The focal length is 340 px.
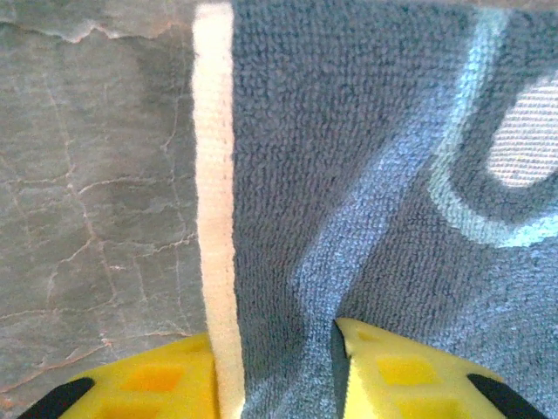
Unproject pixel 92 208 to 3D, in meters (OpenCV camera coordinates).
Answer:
(-0.044, -0.001, 0.083)

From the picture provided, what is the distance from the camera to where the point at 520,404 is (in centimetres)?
5.4

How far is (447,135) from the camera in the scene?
82 millimetres

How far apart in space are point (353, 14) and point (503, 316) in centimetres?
9.6

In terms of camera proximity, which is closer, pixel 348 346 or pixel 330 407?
pixel 348 346

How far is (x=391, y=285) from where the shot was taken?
0.096 meters

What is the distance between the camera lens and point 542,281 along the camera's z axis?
0.329 ft

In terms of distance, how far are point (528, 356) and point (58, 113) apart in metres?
0.150

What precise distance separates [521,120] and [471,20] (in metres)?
0.028

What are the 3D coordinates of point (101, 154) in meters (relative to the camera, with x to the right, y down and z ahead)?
(-0.040, -0.013, 0.080)

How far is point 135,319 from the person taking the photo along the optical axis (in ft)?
0.311

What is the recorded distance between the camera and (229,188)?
0.261ft

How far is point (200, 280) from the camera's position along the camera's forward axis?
0.094m

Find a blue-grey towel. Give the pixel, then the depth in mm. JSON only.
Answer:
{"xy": [366, 175], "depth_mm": 84}

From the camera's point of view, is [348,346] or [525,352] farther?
[525,352]

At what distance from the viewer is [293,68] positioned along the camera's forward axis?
0.073m

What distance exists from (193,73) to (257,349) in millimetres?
71
